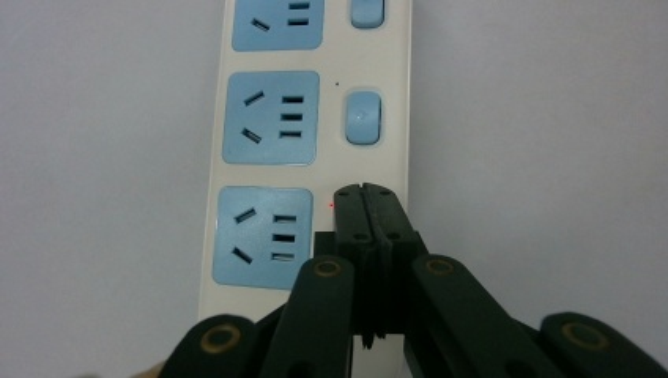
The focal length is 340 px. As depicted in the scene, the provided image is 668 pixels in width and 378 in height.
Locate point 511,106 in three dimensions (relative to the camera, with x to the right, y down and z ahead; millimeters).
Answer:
(73, -34, 140)

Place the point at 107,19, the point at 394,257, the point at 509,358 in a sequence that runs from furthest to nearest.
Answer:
1. the point at 107,19
2. the point at 394,257
3. the point at 509,358

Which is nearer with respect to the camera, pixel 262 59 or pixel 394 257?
pixel 394 257

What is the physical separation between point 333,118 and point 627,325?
13.2 cm

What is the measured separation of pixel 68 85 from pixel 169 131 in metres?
0.064

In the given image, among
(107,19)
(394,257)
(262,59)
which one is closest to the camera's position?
(394,257)

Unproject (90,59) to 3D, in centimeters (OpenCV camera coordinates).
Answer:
(-12.4, -6.6, 17.3)

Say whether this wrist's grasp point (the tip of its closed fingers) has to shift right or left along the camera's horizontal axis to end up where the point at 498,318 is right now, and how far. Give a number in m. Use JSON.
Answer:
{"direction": "right", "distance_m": 0.018}

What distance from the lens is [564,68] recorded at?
0.454 feet

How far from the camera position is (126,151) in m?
0.164

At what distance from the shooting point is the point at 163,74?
0.543 feet

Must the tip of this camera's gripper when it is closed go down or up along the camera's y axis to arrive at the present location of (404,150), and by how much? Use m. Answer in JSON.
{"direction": "up", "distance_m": 0.021}

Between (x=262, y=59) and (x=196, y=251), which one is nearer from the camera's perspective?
(x=262, y=59)

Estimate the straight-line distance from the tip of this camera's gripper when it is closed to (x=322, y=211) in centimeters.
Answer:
1.4

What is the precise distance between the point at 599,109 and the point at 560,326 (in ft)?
0.384

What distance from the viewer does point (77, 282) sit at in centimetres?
16.0

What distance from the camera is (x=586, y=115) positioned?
135 millimetres

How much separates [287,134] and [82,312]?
5.17 inches

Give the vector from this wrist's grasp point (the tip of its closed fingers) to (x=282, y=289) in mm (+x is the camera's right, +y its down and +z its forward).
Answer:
(-27, 26, 2)

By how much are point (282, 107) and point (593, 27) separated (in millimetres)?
131

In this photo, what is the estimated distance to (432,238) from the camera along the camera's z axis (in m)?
0.139

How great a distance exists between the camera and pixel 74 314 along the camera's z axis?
15.8 centimetres

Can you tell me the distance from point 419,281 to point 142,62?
171mm

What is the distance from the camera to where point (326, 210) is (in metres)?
0.116

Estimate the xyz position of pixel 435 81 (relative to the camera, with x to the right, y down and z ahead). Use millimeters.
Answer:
(43, -46, 146)

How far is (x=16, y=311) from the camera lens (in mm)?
163

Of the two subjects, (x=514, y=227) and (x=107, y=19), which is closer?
(x=514, y=227)
